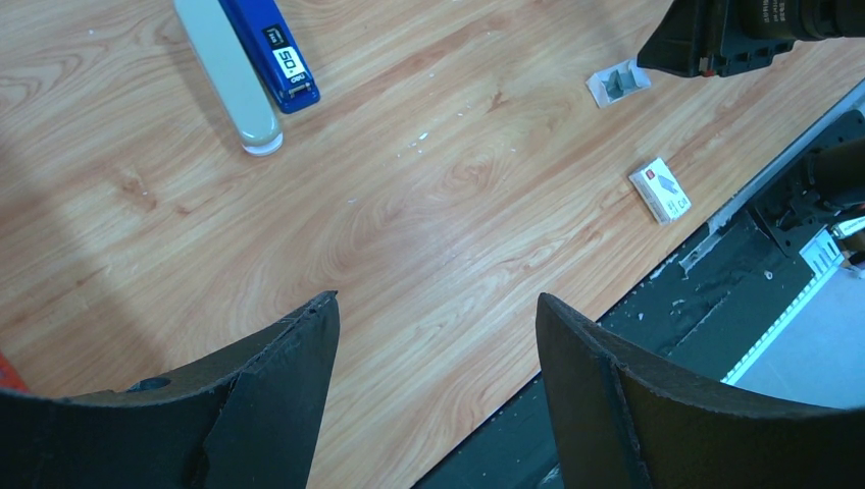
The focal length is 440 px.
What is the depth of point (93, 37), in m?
0.304
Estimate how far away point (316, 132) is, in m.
0.336
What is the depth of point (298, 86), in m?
0.305
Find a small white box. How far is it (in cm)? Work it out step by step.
Pixel: (653, 178)
Opposite edges: (644, 166), (678, 217)
Size in pixels = sqrt((678 - 644)^2 + (217 - 166)^2) = 61 px
Physical size: about 5.5 cm
Depth = focal length * physical size / size in pixels = 440 * 5.5 / 61 = 39.7 cm
